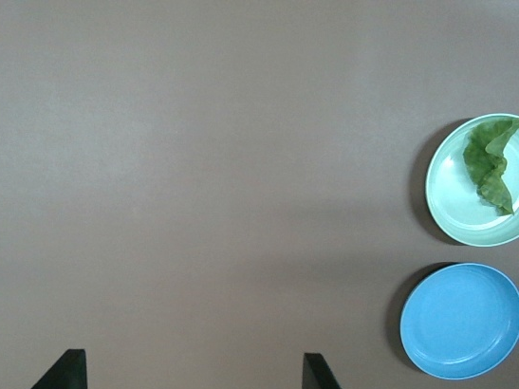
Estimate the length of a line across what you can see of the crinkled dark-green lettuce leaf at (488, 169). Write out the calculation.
Physical size ≈ 11.8 cm
Opposite edges: (487, 200), (492, 121)
Size in the image = √((492 - 487)² + (200 - 121)²) = 79 px
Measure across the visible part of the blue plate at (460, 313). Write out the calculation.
Physical size ≈ 19.2 cm
Opposite edges: (459, 264), (459, 379)
Size in the image = 379 - 264 = 115 px
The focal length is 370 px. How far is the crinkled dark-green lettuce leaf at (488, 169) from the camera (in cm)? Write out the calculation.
Depth = focal length · physical size / size in the image = 370 · 11.8 / 79 = 55.3 cm
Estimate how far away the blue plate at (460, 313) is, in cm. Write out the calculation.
Depth = focal length · physical size / size in the image = 370 · 19.2 / 115 = 61.8 cm
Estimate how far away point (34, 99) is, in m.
0.541
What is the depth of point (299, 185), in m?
0.567
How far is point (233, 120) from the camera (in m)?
0.550
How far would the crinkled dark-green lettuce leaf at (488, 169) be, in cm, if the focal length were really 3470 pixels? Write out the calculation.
Depth = focal length · physical size / size in the image = 3470 · 11.8 / 79 = 518.3 cm
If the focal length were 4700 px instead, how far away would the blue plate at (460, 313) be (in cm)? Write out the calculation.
Depth = focal length · physical size / size in the image = 4700 · 19.2 / 115 = 784.7 cm
